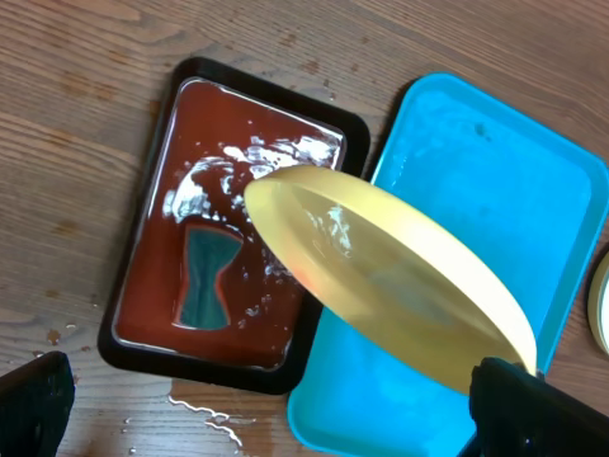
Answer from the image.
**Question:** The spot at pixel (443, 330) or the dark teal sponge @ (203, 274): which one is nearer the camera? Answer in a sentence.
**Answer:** In the comparison between the spot at pixel (443, 330) and the dark teal sponge @ (203, 274), the closer to the camera is the spot at pixel (443, 330).

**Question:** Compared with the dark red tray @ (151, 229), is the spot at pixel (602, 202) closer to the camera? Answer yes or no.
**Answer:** no

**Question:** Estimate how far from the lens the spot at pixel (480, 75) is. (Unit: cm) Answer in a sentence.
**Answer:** Along the camera's viewing axis, the spot at pixel (480, 75) is 47 cm out.

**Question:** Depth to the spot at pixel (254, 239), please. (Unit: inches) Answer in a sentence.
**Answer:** Relative to the camera, the spot at pixel (254, 239) sits at a depth of 16 in.

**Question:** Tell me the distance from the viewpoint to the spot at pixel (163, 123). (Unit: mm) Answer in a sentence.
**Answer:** Looking through the camera, the spot at pixel (163, 123) is about 360 mm away.

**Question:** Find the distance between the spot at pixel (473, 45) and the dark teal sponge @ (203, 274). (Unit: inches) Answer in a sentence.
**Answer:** The distance of the spot at pixel (473, 45) from the dark teal sponge @ (203, 274) is about 15 in.

